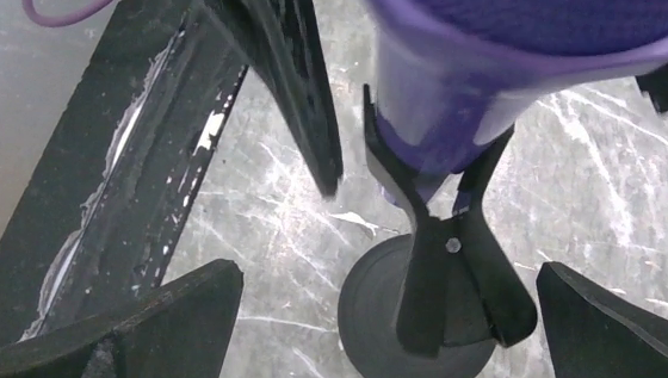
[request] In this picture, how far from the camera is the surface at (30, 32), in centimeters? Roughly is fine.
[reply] Roughly 45 cm
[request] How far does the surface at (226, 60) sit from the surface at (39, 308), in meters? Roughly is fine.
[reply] Roughly 0.22 m
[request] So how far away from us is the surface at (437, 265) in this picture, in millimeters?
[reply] Roughly 138 mm
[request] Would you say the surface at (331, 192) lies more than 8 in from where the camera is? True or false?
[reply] False
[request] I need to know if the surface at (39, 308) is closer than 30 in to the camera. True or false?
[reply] True
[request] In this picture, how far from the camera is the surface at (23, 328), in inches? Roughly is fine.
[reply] Roughly 15 in
